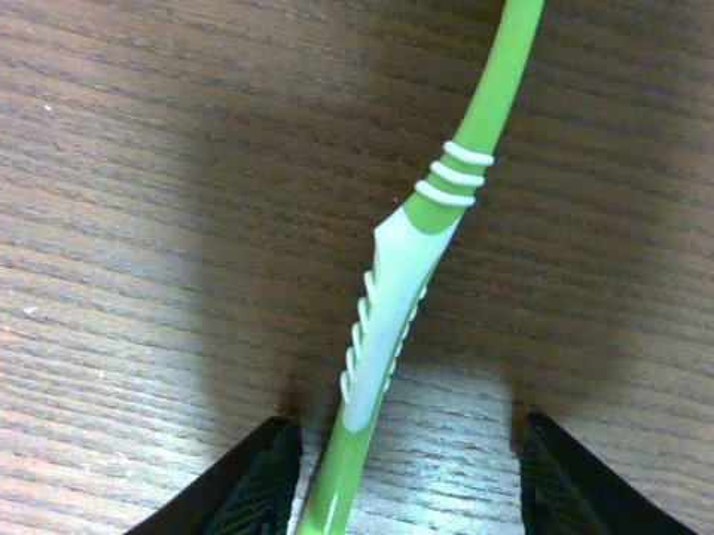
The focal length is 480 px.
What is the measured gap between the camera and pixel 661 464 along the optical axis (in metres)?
0.093

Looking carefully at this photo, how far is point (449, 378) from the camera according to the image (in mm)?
92

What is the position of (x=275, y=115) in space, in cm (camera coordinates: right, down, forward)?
(-1.3, -2.5, 8.2)

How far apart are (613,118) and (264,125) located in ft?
0.192

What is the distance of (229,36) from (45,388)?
76 mm

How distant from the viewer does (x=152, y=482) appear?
103mm

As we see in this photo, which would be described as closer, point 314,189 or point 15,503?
point 314,189

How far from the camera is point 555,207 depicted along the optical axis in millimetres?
82

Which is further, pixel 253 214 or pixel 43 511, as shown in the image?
pixel 43 511

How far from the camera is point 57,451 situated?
10.2 centimetres

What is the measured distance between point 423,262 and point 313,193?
0.074 ft

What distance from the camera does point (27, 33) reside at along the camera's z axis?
81mm

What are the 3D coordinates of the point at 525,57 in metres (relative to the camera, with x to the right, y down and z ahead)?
(0.027, -0.033, 0.074)

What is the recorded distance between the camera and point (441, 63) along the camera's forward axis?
0.077 meters

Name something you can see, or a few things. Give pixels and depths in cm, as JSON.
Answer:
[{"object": "toothbrush", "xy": [396, 303], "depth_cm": 8.2}]

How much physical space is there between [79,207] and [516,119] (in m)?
0.077

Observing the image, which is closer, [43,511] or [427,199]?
[427,199]

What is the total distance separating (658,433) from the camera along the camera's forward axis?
9.2cm
